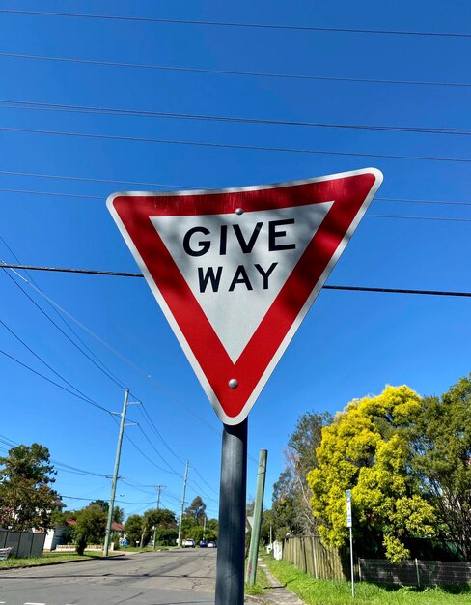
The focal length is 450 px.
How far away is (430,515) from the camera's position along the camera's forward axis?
13.6 m

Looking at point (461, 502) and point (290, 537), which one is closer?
point (461, 502)

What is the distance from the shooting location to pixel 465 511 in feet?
46.1

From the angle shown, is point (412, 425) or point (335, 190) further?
point (412, 425)

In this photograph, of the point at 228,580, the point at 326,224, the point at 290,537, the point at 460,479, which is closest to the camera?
the point at 228,580

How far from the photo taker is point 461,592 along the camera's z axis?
12.9 m

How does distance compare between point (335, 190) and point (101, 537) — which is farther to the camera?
point (101, 537)

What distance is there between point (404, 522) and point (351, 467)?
2.39 m

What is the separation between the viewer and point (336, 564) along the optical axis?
1609 centimetres

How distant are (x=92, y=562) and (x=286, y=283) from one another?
110ft

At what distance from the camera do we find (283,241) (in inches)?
56.0

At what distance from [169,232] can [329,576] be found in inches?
728

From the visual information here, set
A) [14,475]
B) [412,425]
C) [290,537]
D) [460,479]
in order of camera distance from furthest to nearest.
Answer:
[14,475], [290,537], [412,425], [460,479]

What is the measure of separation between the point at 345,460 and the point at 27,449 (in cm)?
3314

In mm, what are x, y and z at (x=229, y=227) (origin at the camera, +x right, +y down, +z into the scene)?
(-20, -244, 1465)

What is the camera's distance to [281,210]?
1.45 m

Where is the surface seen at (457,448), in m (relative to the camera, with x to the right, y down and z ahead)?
(6.42, 4.24, 13.04)

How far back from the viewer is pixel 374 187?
4.66 ft

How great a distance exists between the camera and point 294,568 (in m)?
23.3

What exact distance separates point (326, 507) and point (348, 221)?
1633 centimetres

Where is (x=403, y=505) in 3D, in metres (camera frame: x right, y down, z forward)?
(5.14, 6.20, 13.73)

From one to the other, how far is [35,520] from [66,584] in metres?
23.5

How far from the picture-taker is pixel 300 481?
25.4m
